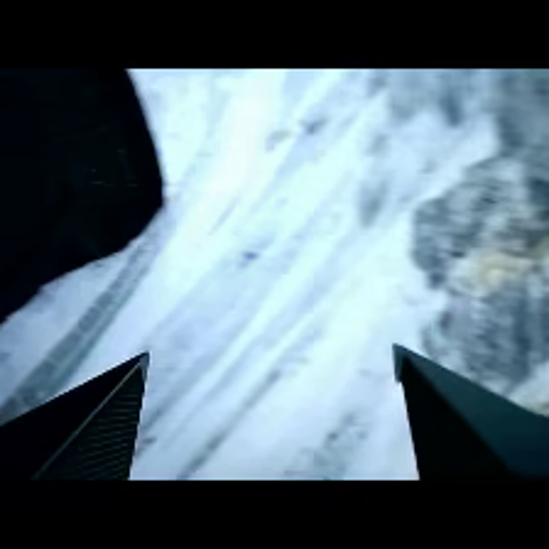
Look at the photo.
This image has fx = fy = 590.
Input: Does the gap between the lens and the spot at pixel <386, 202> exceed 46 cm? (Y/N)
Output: N
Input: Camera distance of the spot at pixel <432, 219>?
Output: about 28.3 cm
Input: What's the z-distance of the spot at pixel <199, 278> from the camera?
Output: about 30.3 cm
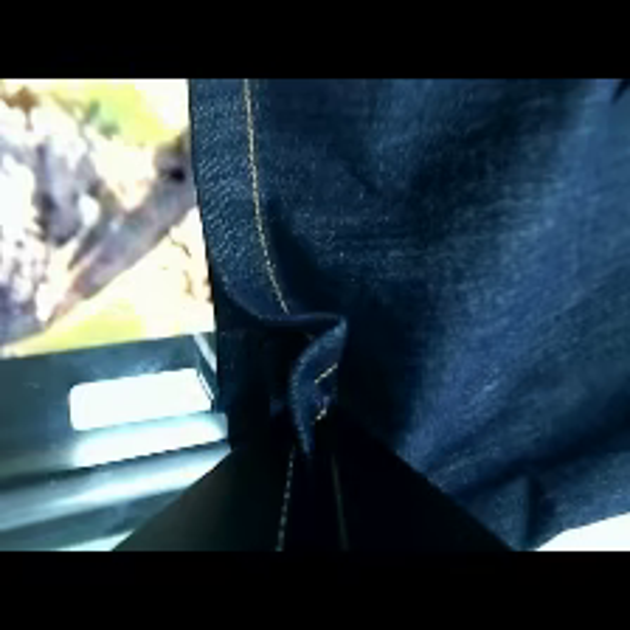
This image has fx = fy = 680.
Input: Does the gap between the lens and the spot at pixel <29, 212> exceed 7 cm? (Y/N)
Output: Y
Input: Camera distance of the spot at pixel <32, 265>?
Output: about 15.2 cm
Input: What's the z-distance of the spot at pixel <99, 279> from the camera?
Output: about 15.9 cm
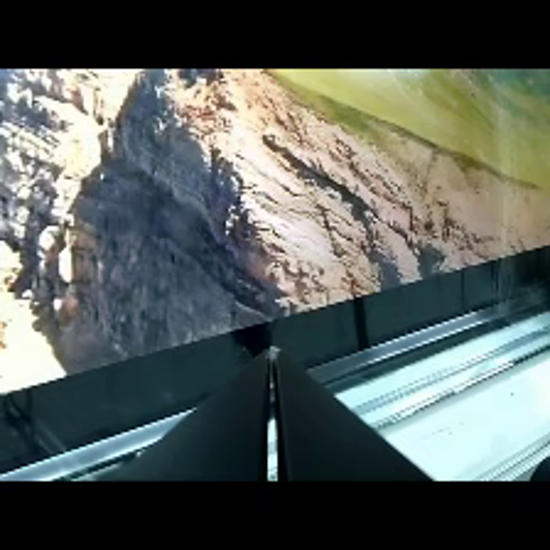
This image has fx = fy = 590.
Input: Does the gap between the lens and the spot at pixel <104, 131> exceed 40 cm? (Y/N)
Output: N
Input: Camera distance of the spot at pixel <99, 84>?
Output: about 30.4 cm
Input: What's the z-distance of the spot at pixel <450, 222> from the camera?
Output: about 45.5 cm
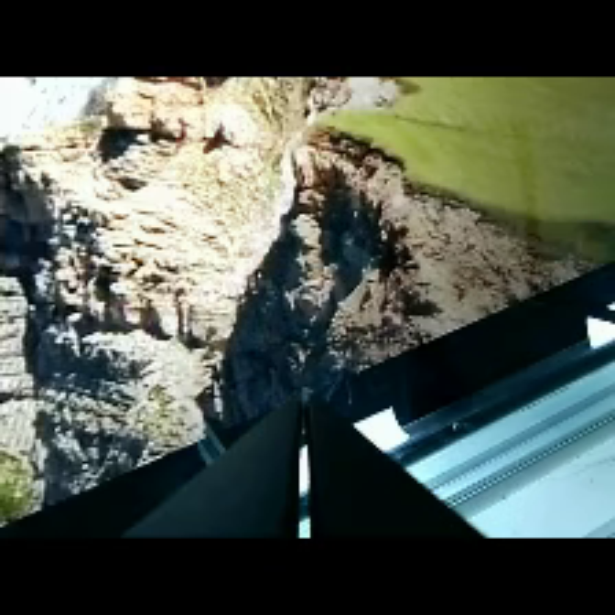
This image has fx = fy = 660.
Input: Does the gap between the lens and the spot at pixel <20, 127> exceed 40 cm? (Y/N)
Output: N
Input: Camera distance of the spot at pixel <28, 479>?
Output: about 27.2 cm
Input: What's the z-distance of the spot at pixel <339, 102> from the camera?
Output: about 28.9 cm
